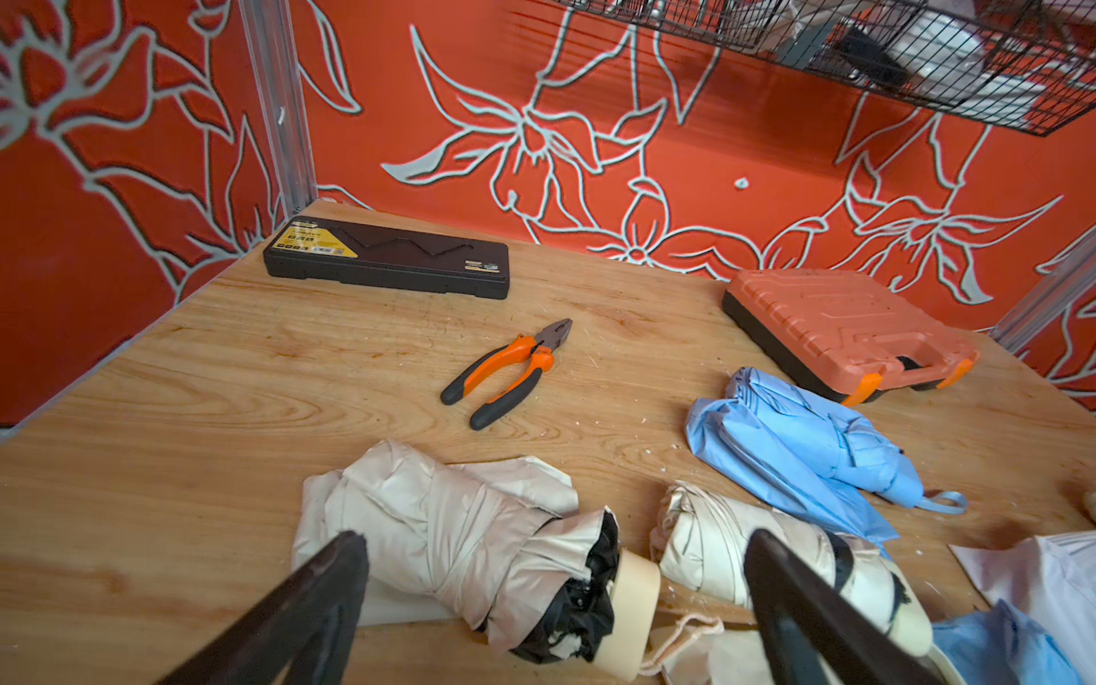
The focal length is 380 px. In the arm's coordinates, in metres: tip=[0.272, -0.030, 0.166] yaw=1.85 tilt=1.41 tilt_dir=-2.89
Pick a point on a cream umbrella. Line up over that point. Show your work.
Cream umbrella: at (463, 534)
Spot straight below the gripper: below the picture
Offset right in the picture ≈ -0.026 m
Offset up in the picture ≈ 0.054 m
Picture right, in the arm's axes = (cos(yaw), sin(yaw)) = (cos(1.85), sin(1.85)) = (-0.276, 0.961)
Picture up, in the arm's axes = (-sin(yaw), cos(yaw)) = (-0.961, -0.276)
Move = offset right * picture right + offset up * picture up = -0.026 * (-0.276, 0.961) + 0.054 * (-0.961, -0.276) = (-0.045, -0.040) m
New position = tip + move = (0.272, -0.030) + (-0.045, -0.040) = (0.227, -0.070) m
Length of the move = sqrt((-0.045)^2 + (-0.040)^2) = 0.060 m
Already lined up (within 0.02 m)? 0.060 >= 0.02, so no
